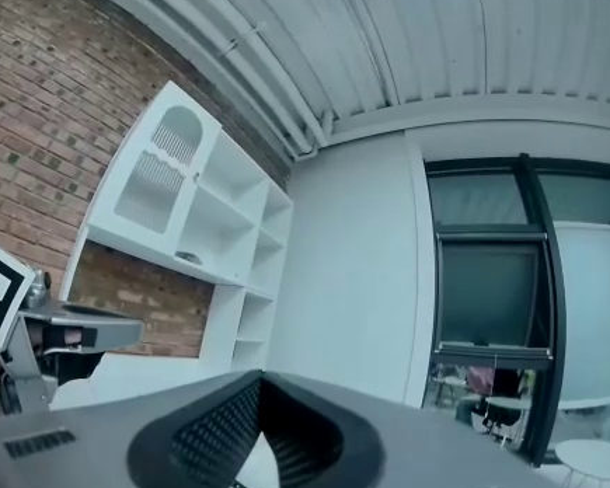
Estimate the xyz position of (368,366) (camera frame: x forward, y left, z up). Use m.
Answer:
(1.067, -0.374, -0.676)

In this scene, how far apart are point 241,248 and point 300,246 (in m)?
0.636

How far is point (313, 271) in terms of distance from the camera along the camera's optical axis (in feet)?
4.816

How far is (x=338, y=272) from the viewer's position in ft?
4.540

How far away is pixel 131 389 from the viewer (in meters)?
0.589

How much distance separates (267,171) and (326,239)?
724mm

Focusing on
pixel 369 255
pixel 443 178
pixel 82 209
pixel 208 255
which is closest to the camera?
pixel 82 209

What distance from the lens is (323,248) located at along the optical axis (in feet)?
4.952

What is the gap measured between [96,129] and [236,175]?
0.740 meters

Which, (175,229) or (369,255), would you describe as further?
(369,255)

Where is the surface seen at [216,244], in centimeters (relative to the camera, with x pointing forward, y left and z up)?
(109.0, 47.9, 0.3)

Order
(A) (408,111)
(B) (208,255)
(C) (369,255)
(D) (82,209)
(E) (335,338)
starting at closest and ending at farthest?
(D) (82,209) → (B) (208,255) → (E) (335,338) → (C) (369,255) → (A) (408,111)

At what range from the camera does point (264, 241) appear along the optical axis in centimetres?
124.4

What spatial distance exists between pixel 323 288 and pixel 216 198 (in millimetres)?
880

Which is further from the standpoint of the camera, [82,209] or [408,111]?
[408,111]

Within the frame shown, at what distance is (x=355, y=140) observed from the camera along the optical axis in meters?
1.792

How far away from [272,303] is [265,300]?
52 millimetres

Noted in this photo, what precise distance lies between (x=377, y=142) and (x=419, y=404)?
1.826m

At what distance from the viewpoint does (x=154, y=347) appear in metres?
0.773

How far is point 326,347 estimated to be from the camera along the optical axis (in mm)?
1213

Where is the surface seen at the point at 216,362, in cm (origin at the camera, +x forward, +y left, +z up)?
(84.3, 40.8, -55.7)

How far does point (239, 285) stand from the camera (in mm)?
959

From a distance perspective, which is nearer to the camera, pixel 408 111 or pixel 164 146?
pixel 164 146
